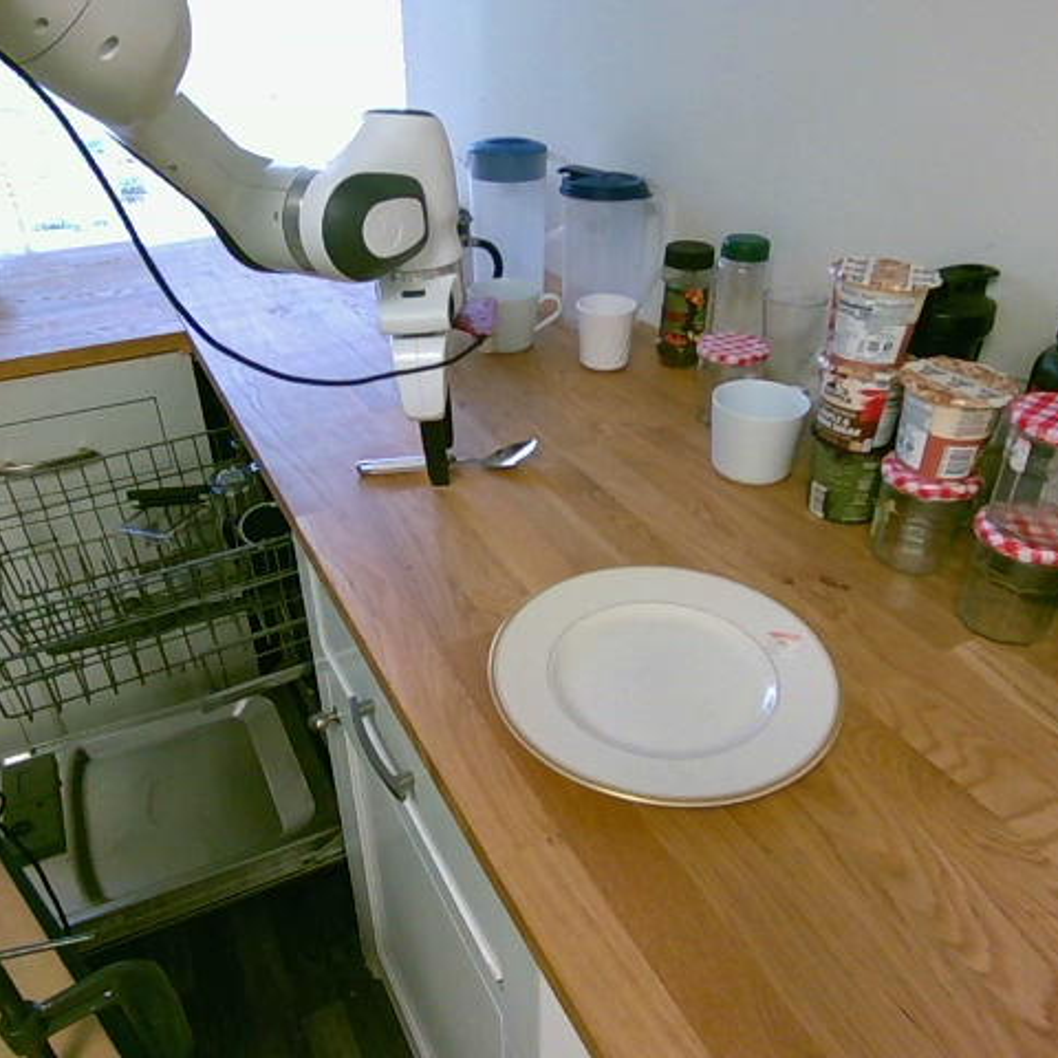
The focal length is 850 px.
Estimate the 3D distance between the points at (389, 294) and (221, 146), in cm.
17.7
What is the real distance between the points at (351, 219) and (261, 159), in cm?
12.7
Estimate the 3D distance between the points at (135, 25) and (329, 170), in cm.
19.8
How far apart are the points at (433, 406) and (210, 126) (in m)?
0.285
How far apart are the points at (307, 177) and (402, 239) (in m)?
0.087
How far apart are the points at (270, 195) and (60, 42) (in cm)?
22.5
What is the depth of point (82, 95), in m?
0.515
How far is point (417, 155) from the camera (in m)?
0.716
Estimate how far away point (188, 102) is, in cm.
65.0
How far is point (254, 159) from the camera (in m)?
0.719
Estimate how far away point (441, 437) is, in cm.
84.0
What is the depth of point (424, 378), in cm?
76.3
